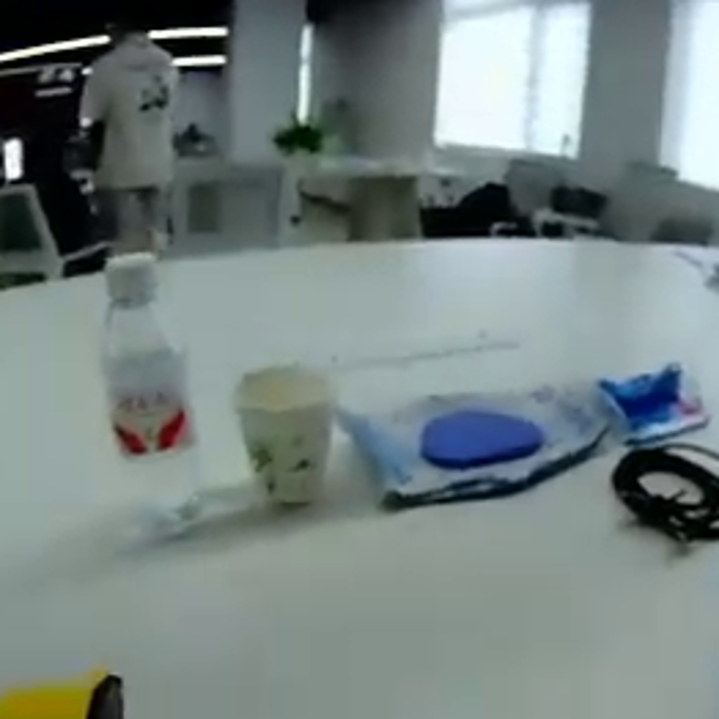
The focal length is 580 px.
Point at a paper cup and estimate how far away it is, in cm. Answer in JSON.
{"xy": [281, 402], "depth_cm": 37.8}
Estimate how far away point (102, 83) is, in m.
1.936
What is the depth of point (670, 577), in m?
0.346
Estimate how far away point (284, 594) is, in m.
0.322
